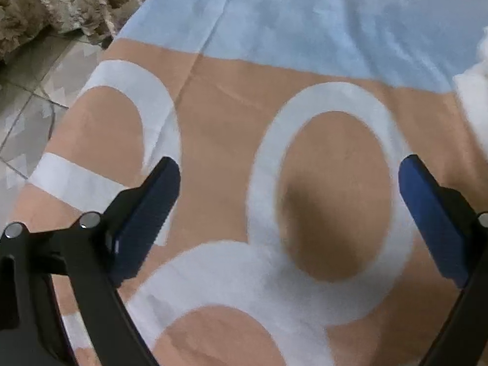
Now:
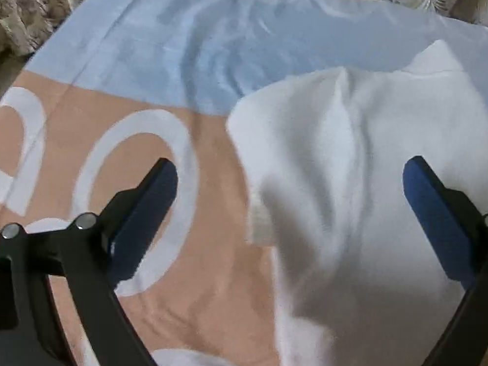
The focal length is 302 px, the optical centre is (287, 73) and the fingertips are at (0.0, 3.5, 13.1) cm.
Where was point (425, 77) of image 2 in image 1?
out of view
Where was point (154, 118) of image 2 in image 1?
[338, 93]
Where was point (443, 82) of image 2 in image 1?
out of view
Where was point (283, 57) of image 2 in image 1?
[440, 27]
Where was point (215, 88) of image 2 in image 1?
[394, 57]
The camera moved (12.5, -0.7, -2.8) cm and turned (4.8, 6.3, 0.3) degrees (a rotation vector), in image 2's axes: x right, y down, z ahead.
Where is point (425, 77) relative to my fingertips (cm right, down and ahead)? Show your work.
In image 1: out of view, so can't triangulate
Depth ~ 25.1 cm
Right of the camera ~ 12.4 cm
Down from the camera ~ 0.4 cm
Offset = (right, down, depth) - fingertips = (12.4, 0.4, 25.1) - (0.0, 3.5, 13.1) = (12.4, -3.1, 12.0) cm
Between the fingers? no
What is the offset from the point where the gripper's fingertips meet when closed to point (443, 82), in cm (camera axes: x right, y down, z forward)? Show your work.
In image 1: out of view, so can't triangulate
Depth ~ 24.1 cm
Right of the camera ~ 13.7 cm
Down from the camera ~ 0.8 cm
Offset = (right, down, depth) - fingertips = (13.7, 0.8, 24.1) - (0.0, 3.5, 13.1) = (13.7, -2.7, 11.0) cm
Between the fingers? no
